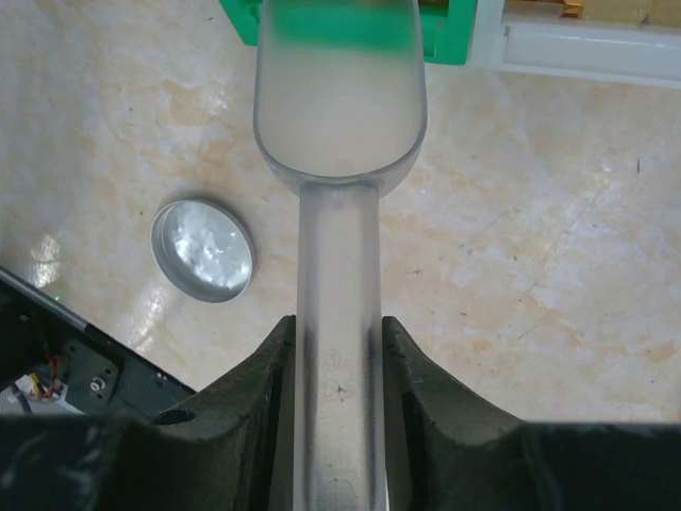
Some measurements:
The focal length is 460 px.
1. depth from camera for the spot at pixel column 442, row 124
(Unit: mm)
269 millimeters
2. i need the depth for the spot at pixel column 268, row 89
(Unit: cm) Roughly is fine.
14 centimeters
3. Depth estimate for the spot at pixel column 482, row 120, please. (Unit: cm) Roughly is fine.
26 centimeters
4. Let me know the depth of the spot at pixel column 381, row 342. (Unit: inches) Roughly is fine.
5 inches
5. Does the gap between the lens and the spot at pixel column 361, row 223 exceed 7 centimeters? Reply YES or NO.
YES
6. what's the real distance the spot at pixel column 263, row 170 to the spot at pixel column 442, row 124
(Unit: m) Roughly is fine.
0.12 meters
